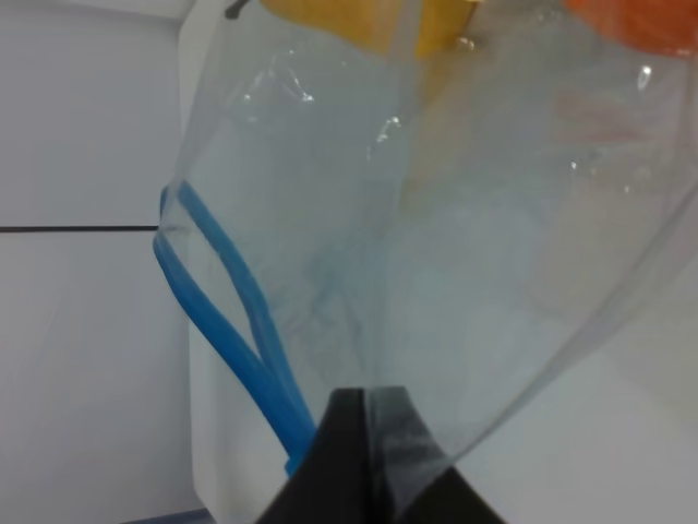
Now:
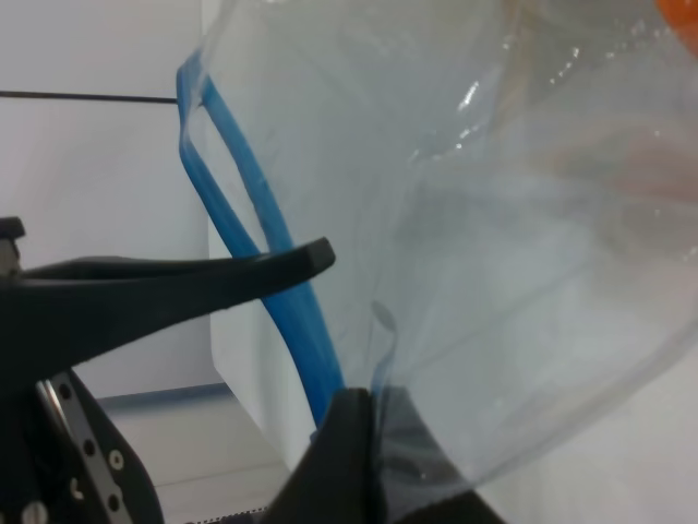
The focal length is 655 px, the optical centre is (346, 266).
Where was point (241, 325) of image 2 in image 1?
[221, 448]
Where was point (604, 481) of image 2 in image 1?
out of view
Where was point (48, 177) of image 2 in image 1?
[28, 308]
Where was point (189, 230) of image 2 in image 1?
[168, 352]
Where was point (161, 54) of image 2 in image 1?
[140, 185]
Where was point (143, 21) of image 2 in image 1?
[122, 157]
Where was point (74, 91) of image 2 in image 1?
[55, 224]
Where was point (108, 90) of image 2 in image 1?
[88, 221]
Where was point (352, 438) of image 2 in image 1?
on the gripper
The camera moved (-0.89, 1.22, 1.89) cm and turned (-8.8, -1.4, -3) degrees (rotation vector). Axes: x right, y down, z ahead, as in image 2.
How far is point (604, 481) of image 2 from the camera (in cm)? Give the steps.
Same point in image 1: out of view, so can't triangulate
Estimated depth: about 25.0 cm
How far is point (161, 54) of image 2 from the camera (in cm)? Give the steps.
Same point in image 1: (140, 185)
Lens distortion: small
Without the rotation = (140, 185) rotated by (8.8, 1.4, 3) degrees = (158, 70)
Disparity in y = 70 - 54 = 16 px
Pixels from centre = 70 - 266 = -196 px
Depth = (focal length * move down - pixels from centre * move ahead) / disparity = (655 * 1.22 - (-196) * 1.89) / 16 = (799.1 - (-370.44)) / 16 = 1169.54 / 16 = 73.1 cm
